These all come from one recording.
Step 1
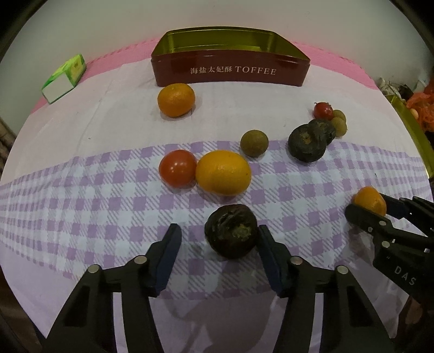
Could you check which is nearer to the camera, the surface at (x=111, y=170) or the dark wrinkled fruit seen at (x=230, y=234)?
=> dark wrinkled fruit seen at (x=230, y=234)
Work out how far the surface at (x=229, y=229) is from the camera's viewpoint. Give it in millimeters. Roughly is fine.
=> 94
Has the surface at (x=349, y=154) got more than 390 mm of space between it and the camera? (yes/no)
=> no
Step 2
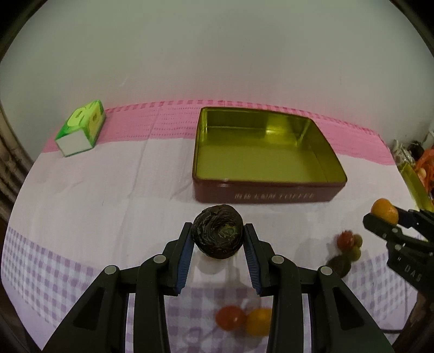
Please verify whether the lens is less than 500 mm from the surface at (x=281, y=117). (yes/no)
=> yes
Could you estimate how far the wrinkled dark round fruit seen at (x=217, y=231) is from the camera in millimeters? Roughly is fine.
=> 101
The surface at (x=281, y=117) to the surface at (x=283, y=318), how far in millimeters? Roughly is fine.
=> 318
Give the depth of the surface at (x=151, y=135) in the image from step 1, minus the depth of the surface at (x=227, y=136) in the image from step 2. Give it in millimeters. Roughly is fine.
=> -147
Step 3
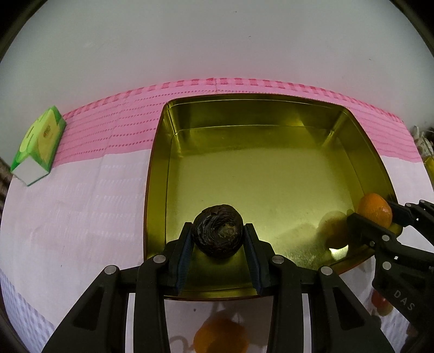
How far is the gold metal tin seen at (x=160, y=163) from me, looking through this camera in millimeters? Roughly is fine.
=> 139
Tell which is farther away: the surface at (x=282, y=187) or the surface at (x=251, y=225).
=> surface at (x=282, y=187)
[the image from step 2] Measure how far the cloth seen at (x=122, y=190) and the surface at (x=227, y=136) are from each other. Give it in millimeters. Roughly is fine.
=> 208
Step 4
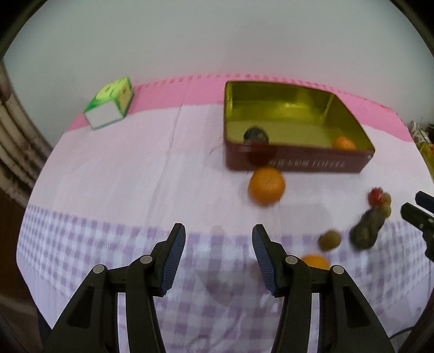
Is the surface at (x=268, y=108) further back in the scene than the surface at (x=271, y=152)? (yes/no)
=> yes
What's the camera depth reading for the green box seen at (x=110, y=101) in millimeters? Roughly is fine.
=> 267
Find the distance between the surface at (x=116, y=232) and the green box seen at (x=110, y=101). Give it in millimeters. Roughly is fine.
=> 269
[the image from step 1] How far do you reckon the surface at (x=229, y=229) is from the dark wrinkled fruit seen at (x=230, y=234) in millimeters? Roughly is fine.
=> 3
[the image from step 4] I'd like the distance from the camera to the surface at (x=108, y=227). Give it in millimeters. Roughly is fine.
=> 180
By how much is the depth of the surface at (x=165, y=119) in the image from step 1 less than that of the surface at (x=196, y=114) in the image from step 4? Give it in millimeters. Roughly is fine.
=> 117
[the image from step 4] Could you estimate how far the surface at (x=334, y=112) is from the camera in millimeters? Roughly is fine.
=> 256
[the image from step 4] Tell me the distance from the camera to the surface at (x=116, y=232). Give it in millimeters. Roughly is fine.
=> 176
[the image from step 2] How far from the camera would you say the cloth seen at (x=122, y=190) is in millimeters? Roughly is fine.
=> 229
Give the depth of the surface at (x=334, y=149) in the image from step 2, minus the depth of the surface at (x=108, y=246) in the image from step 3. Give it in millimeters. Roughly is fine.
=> 185
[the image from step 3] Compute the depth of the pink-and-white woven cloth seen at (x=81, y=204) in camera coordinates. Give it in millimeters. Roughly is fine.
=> 146
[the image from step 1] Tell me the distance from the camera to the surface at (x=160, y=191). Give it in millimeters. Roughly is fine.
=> 133
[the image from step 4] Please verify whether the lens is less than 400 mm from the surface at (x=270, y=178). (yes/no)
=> yes
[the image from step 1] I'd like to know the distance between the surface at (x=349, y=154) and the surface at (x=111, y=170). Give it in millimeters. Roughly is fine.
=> 270
